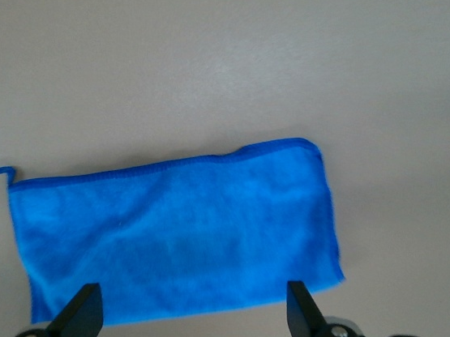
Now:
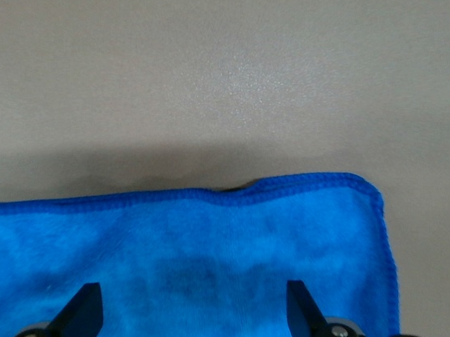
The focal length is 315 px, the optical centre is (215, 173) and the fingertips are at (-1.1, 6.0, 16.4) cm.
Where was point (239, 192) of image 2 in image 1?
[232, 154]
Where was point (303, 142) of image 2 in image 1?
[269, 121]
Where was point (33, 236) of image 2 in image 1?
[106, 193]
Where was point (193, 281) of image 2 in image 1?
[208, 214]
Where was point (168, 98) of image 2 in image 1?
[183, 100]
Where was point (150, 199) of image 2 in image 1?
[178, 164]
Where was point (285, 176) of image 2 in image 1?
[260, 143]
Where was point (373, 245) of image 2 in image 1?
[318, 181]
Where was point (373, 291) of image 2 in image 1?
[319, 209]
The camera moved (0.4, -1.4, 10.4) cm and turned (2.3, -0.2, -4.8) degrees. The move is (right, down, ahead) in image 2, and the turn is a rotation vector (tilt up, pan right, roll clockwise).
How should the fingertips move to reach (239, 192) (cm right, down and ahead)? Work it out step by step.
Same point in image 1: (232, 154)
Lens distortion: small
With the camera's turn undone = (232, 154) rotated by (-2.3, 0.2, 4.8) degrees = (234, 168)
Shift in y = 168 - 192 = -24 px
Pixels from centre = 168 - 173 = -5 px
Depth = (focal length * move down - pixels from centre * move ahead) / shift = (315 * (-1.4) - (-5) * 10.4) / (-24) = (-441 - (-52)) / (-24) = -389 / (-24) = 16.2 cm
Right of the camera = (x - centre x) * depth / focal length = (239 - 215) * 16.2 / 315 = 1.2 cm
Down from the camera = (y - centre y) * depth / focal length = (192 - 173) * 16.2 / 315 = 1.0 cm
From the fingertips = (right, down, depth) - fingertips = (1.2, 1.0, 16.2) - (-1.1, 6.0, 16.4) = (2.3, -5.0, -0.2) cm
Would the fingertips close on that exact spot? no
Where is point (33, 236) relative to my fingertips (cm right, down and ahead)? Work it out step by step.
Same point in image 1: (106, 193)
Lens distortion: small
With the camera's turn undone = (106, 193) rotated by (-2.3, 0.2, 4.8) degrees = (105, 197)
Shift in x = 105 - 33 = 72 px
Pixels from centre = 105 - 215 = -110 px
Depth = (focal length * move right - pixels from centre * move ahead) / shift = (315 * 0.4 - (-110) * 10.4) / 72 = (126 - (-1144)) / 72 = 1270 / 72 = 17.6 cm
Right of the camera = (x - centre x) * depth / focal length = (33 - 215) * 17.6 / 315 = -10.2 cm
Down from the camera = (y - centre y) * depth / focal length = (236 - 173) * 17.6 / 315 = 3.5 cm
From the fingertips = (right, down, depth) - fingertips = (-10.2, 3.5, 17.6) - (-1.1, 6.0, 16.4) = (-9.1, -2.5, 1.2) cm
Would the fingertips close on that exact spot? no
